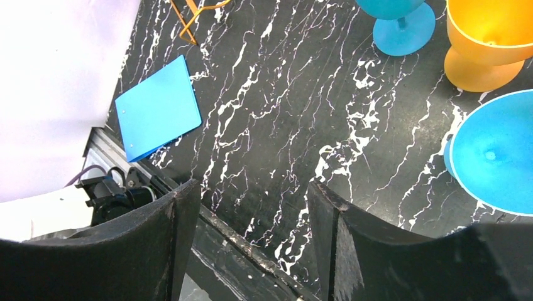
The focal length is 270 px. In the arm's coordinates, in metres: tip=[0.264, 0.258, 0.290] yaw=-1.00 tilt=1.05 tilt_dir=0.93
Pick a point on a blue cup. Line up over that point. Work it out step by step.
Blue cup: at (489, 147)
Going straight down, the gripper lands at: (362, 177)
Offset right in the image ≈ 0.135 m
Offset up in the image ≈ 0.030 m
Image right, in the arm's axes = (cos(yaw), sin(yaw)) = (cos(-1.00), sin(-1.00)) = (0.540, -0.841)
Image up, in the arm's axes = (-sin(yaw), cos(yaw)) = (0.841, 0.540)
Move = offset right * image right + offset up * image up = 0.135 * (0.540, -0.841) + 0.030 * (0.841, 0.540) = (0.098, -0.097) m
Target = tip + move = (0.264, 0.258) + (0.098, -0.097) = (0.362, 0.161) m
Distance to move = sqrt(0.098^2 + (-0.097)^2) = 0.138 m
Already lined up (within 0.02 m)? 0.138 >= 0.02, so no
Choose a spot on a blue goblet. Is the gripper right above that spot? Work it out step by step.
Blue goblet: at (404, 26)
Going straight down, the gripper lands at: (362, 177)
Offset right in the image ≈ 0.063 m
Offset up in the image ≈ 0.197 m
Image right, in the arm's axes = (cos(yaw), sin(yaw)) = (cos(-1.00), sin(-1.00)) = (0.540, -0.841)
Image up, in the arm's axes = (-sin(yaw), cos(yaw)) = (0.841, 0.540)
Move = offset right * image right + offset up * image up = 0.063 * (0.540, -0.841) + 0.197 * (0.841, 0.540) = (0.200, 0.053) m
Target = tip + move = (0.264, 0.258) + (0.200, 0.053) = (0.464, 0.311) m
Distance to move = sqrt(0.200^2 + 0.053^2) = 0.207 m
Lined up (within 0.02 m)? 0.207 >= 0.02, so no
